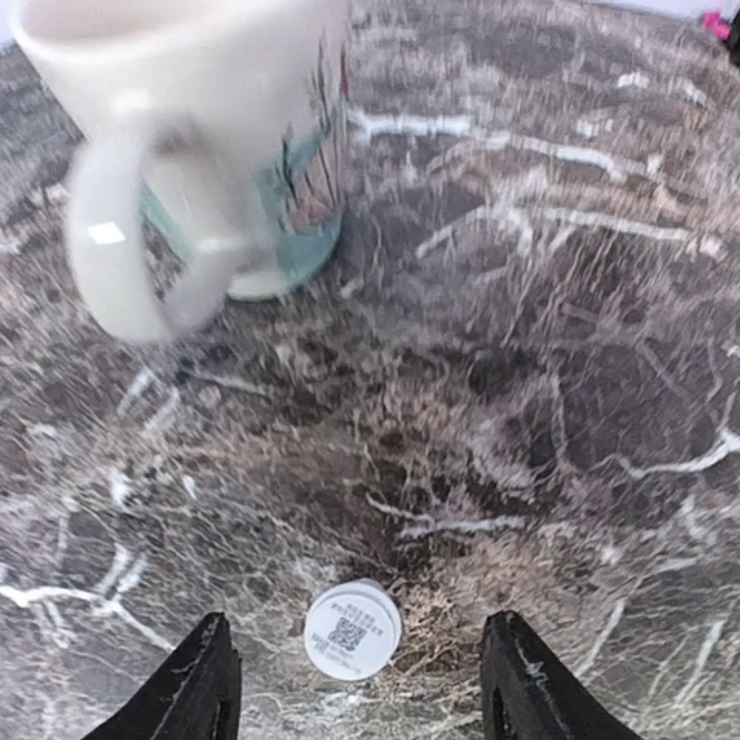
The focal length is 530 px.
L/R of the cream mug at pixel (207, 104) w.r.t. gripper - left
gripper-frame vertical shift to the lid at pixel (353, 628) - down by 3 cm
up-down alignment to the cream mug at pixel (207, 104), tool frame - up by 10 cm
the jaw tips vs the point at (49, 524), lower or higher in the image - lower
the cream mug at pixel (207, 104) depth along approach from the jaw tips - 6 cm
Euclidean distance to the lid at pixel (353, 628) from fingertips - 4 cm
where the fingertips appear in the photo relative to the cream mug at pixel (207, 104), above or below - below
